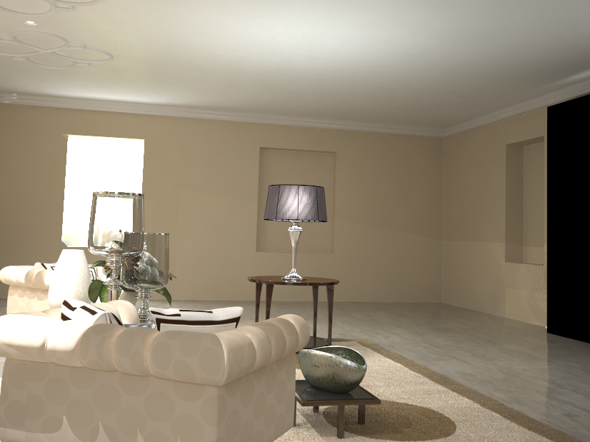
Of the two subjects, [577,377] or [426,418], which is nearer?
[426,418]

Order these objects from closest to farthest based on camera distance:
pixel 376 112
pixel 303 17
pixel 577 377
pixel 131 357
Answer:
pixel 131 357 < pixel 577 377 < pixel 303 17 < pixel 376 112

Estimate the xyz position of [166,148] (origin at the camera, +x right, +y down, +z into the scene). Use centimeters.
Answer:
(-159, -89, 776)

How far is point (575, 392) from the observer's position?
364 centimetres

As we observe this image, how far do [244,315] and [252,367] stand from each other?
4677 mm

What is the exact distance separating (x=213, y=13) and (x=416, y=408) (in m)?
2.92

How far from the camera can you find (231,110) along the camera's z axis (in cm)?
787

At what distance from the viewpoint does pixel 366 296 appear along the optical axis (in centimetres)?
836

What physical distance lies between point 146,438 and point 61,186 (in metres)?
6.25

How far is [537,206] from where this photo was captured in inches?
276

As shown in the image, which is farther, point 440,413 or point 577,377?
point 577,377

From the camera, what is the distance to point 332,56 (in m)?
5.34

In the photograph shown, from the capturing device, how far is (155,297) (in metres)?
7.70

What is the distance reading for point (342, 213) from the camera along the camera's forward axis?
27.2 feet

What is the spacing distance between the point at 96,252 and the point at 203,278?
5071 millimetres

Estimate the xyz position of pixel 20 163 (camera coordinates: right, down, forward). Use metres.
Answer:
(-3.22, -0.67, 7.34)

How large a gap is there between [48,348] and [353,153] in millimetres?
6796

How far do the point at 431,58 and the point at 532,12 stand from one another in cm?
121

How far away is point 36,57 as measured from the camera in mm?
5682

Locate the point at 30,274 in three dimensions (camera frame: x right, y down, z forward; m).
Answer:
(-1.73, 0.35, 4.13)

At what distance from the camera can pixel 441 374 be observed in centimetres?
390

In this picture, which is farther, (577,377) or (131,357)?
(577,377)

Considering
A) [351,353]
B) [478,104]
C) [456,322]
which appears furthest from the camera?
[478,104]
